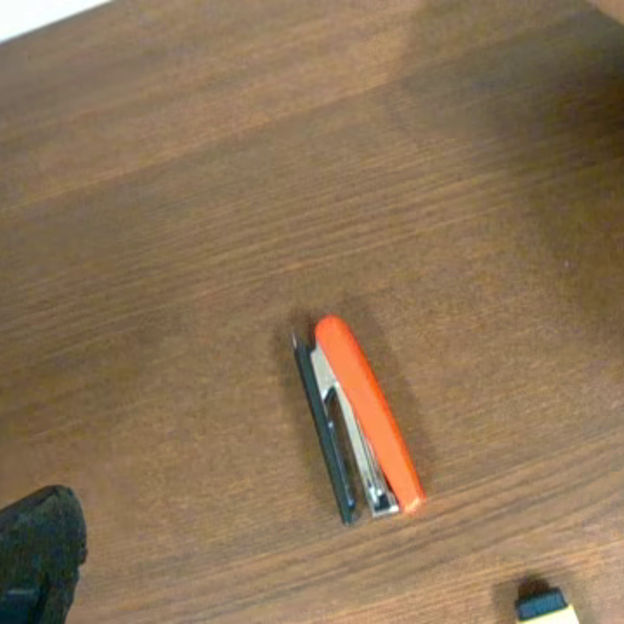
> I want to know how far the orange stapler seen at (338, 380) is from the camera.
28.0 centimetres.
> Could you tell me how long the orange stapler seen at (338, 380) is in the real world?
10.0 centimetres.
